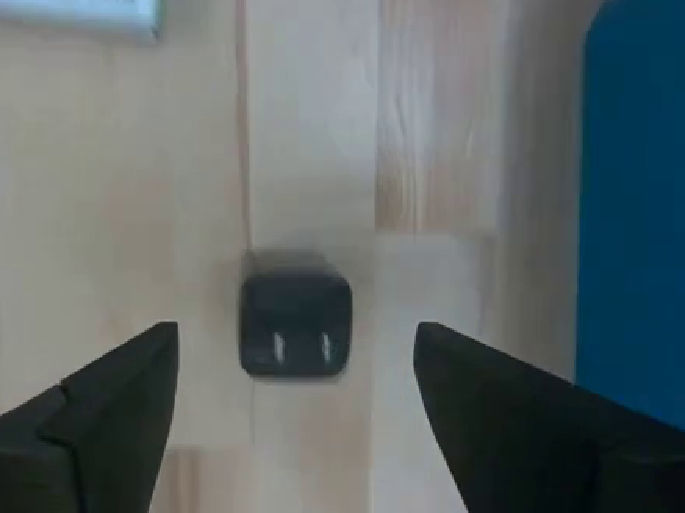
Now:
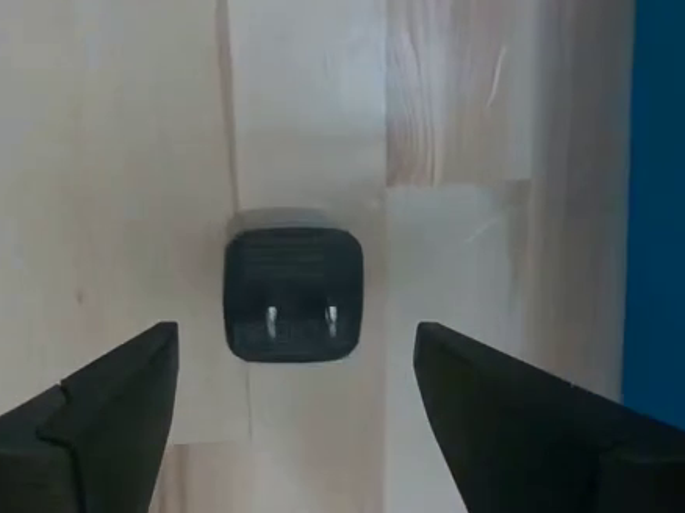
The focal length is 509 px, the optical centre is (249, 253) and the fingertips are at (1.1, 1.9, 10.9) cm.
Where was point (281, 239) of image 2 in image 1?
[287, 279]
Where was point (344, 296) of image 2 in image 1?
[337, 326]
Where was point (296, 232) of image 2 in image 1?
[299, 275]
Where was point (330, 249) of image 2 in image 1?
[327, 287]
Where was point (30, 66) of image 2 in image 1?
[80, 124]
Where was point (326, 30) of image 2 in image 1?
[328, 101]
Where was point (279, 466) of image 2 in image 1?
[278, 472]
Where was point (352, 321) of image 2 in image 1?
[343, 345]
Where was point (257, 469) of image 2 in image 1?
[258, 475]
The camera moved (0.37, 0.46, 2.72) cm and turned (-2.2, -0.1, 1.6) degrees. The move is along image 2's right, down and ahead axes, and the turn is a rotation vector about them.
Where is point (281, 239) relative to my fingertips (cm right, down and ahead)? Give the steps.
Same point in image 1: (287, 279)
Lens distortion: small
With the camera's turn undone = (287, 279) rotated by (2.2, 0.1, -1.6) degrees = (288, 258)
Shift in y = 258 − 239 = 19 px
Pixels from centre = 258 − 253 = 5 px
Depth = (focal length × move down − pixels from centre × move ahead) ÷ shift = (509 × 0.46 − 5 × 2.72) ÷ 19 = (234.14 − 13.6) ÷ 19 = 220.54 ÷ 19 = 11.6 cm
Right of the camera = (x − centre x) × depth ÷ focal length = (281 − 249) × 11.6 ÷ 509 = 0.7 cm
Down from the camera = (y − centre y) × depth ÷ focal length = (239 − 253) × 11.6 ÷ 509 = -0.3 cm
Offset = (right, down, depth) − fingertips = (0.7, -0.3, 11.6) − (1.1, 1.9, 10.9) = (-0.4, -2.2, 0.7) cm
If I closed now, would that point be between the fingertips? maybe
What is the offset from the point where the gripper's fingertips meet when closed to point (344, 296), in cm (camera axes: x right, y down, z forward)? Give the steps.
Same point in image 1: (337, 326)
Lens distortion: small
With the camera's turn undone = (337, 326) rotated by (2.2, 0.1, -1.6) degrees = (339, 304)
Shift in y = 304 − 296 = 8 px, too small to triangulate
Depth by eye ≈ 11.4 cm
Right of the camera = (x − centre x) × depth ÷ focal length = (344 − 249) × 11.4 ÷ 509 = 2.1 cm
Down from the camera = (y − centre y) × depth ÷ focal length = (296 − 253) × 11.4 ÷ 509 = 1.0 cm
Offset = (right, down, depth) − fingertips = (2.1, 1.0, 11.4) − (1.1, 1.9, 10.9) = (1.0, -0.9, 0.5) cm
If I closed now, would that point be between the fingertips? maybe
